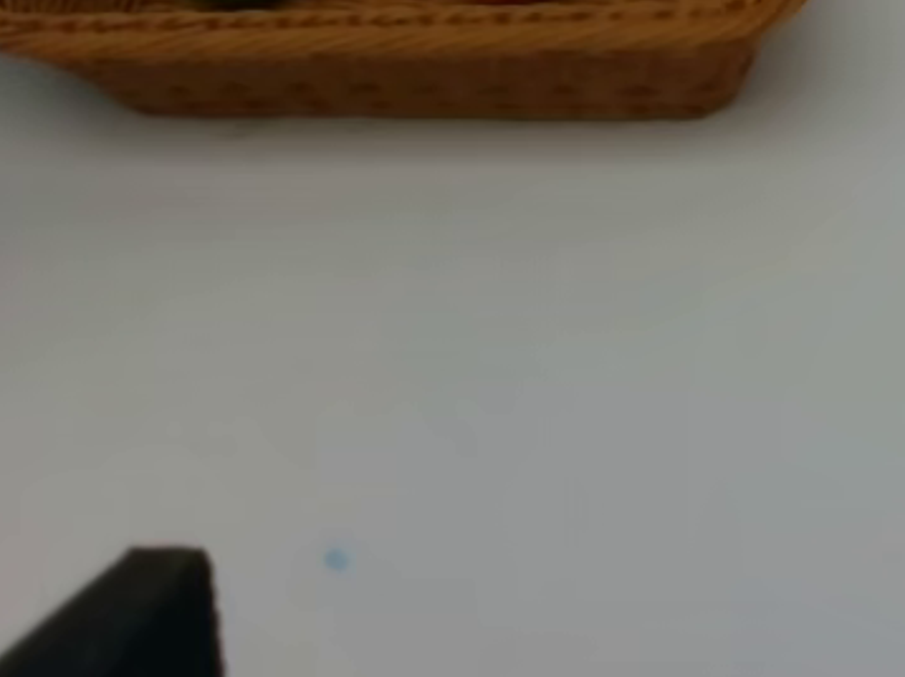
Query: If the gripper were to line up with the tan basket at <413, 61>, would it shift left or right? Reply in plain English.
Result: Should be left.
